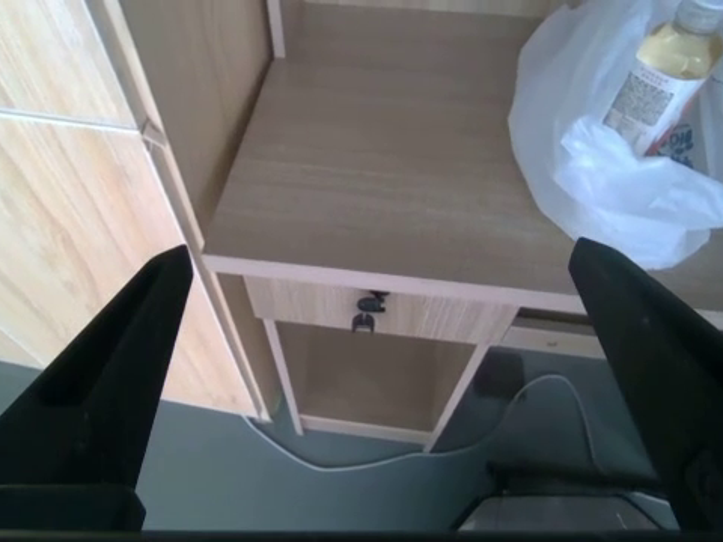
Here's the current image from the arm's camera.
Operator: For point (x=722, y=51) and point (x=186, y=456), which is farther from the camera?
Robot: Of the two, point (x=722, y=51) and point (x=186, y=456), the farther is point (x=186, y=456).
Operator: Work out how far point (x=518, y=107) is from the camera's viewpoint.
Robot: The camera sees point (x=518, y=107) at a depth of 0.537 m.
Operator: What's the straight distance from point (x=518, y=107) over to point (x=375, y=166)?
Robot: The vector from point (x=518, y=107) to point (x=375, y=166) has a length of 0.161 m.
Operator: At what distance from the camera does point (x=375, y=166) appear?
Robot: Point (x=375, y=166) sits 0.546 m from the camera.
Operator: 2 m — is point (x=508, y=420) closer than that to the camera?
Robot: yes
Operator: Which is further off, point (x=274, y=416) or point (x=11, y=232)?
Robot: Of point (x=274, y=416) and point (x=11, y=232), the one farther from the camera is point (x=274, y=416).
